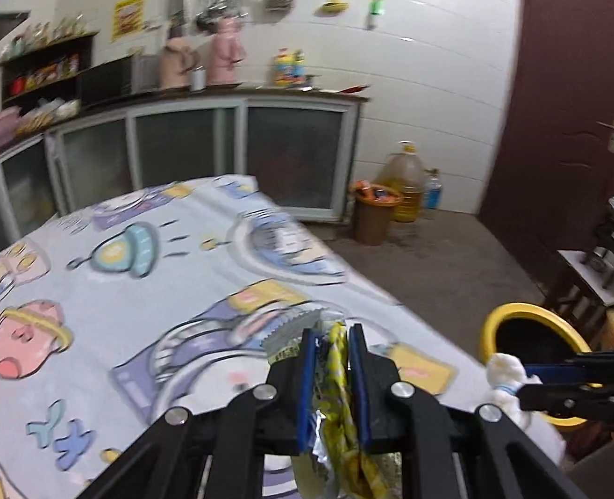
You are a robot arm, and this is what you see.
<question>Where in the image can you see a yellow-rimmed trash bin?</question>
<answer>(x=536, y=321)</answer>
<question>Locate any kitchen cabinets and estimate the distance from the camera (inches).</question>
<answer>(x=190, y=145), 47 inches</answer>
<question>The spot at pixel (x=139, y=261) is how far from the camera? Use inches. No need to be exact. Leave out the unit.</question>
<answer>15</answer>
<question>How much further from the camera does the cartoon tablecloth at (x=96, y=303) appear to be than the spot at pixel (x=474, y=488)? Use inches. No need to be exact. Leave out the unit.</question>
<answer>10</answer>
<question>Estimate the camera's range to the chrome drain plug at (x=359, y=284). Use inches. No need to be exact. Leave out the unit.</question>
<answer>no chrome drain plug in view</answer>
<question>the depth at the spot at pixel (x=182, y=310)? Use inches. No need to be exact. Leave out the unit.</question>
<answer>12</answer>
